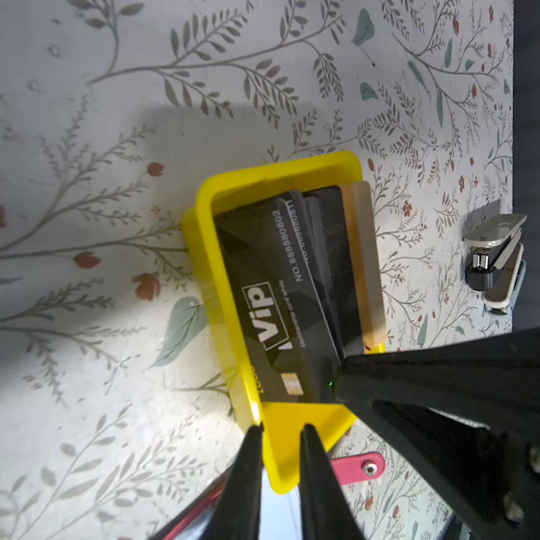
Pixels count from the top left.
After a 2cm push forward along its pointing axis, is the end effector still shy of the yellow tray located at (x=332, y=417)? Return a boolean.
true
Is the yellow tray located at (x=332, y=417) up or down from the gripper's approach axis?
down
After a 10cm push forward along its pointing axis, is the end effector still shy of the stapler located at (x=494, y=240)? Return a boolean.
true
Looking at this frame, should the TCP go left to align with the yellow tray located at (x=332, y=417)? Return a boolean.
false
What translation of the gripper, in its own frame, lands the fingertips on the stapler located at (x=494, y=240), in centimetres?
right by 23.5cm, down by 3.4cm, forward by 24.5cm
